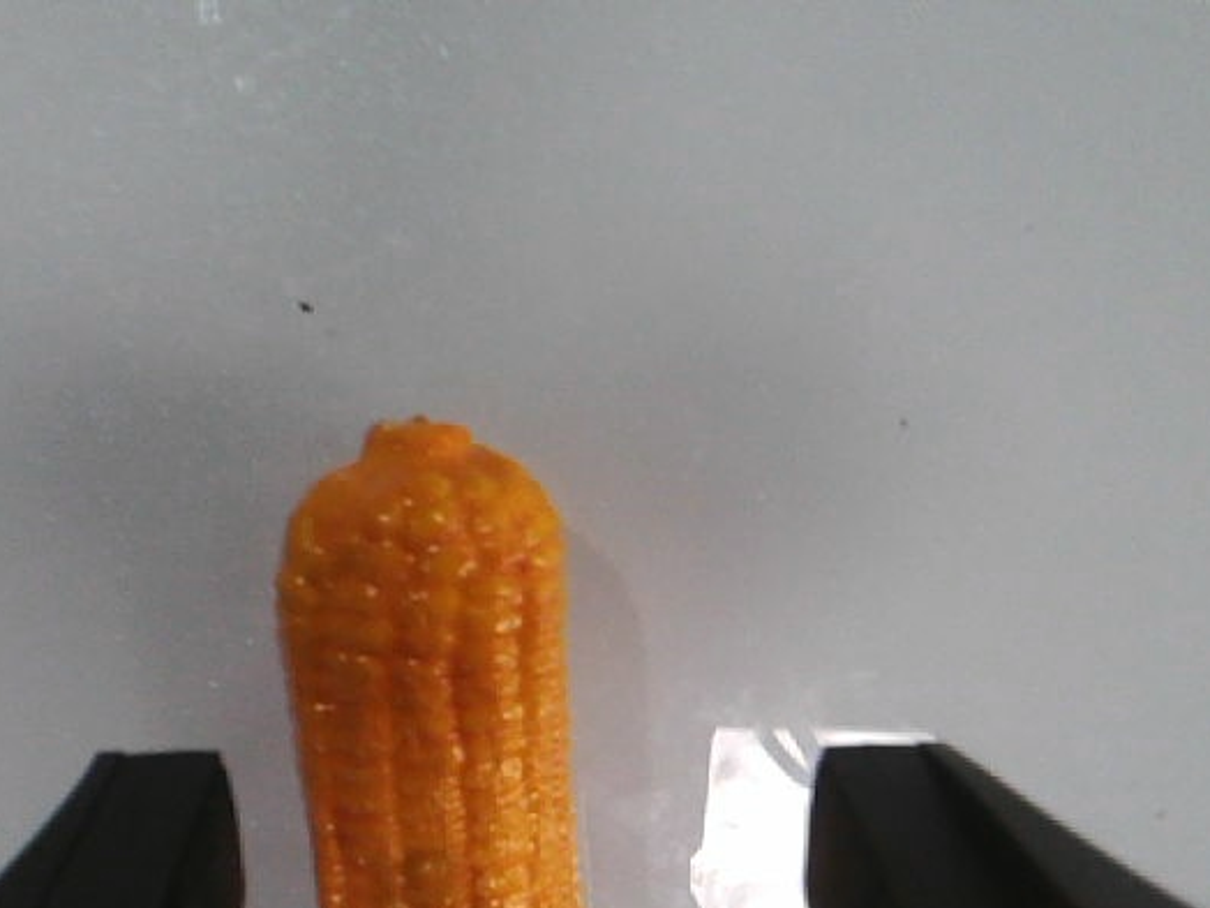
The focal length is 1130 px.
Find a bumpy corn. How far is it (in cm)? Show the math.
Location: (423, 560)
Edges: (304, 774), (569, 759)
Apparent size = sqrt((569 - 304)**2 + (774 - 759)**2) = 265 px
Physical size ~ 3.9 cm
Depth = focal length * physical size / apparent size = 1130 * 3.9 / 265 = 16.6 cm
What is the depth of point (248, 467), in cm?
21.0
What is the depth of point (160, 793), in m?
0.102
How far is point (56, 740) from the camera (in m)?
0.218
